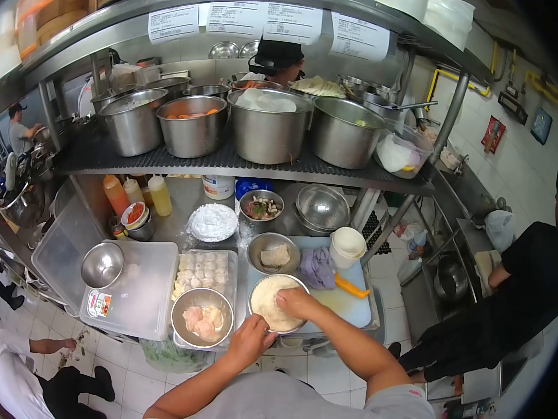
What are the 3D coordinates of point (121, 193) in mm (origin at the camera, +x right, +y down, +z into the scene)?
(-589, -63, 649)

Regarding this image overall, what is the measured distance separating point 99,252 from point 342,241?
782 millimetres

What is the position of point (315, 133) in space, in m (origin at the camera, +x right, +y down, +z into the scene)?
(0.074, -0.150, 0.405)

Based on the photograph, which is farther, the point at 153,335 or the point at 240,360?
the point at 153,335

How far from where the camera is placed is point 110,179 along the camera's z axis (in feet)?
1.934

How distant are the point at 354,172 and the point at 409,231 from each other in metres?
1.962

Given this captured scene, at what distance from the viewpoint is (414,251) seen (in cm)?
176.0

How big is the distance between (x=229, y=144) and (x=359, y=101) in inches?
13.31

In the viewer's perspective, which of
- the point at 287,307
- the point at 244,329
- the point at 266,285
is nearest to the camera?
the point at 244,329

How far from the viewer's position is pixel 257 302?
1.570 feet

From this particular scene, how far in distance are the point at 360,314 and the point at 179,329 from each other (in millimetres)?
524

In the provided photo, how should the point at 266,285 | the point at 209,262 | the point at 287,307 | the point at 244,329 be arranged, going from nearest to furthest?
1. the point at 244,329
2. the point at 287,307
3. the point at 266,285
4. the point at 209,262

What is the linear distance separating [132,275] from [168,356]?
538mm

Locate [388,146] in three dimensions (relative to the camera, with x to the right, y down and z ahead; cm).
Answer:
(23.4, -13.3, 39.9)

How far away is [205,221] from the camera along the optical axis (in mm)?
739

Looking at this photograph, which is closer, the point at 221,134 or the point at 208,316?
the point at 221,134

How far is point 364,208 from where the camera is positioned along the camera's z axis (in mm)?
828

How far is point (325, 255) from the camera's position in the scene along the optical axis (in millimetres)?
684

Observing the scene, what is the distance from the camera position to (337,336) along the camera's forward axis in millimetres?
361

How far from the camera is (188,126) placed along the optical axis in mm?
339

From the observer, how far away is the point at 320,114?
376 mm

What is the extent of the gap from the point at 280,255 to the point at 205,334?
33.1cm

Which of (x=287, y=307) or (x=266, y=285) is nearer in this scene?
(x=287, y=307)
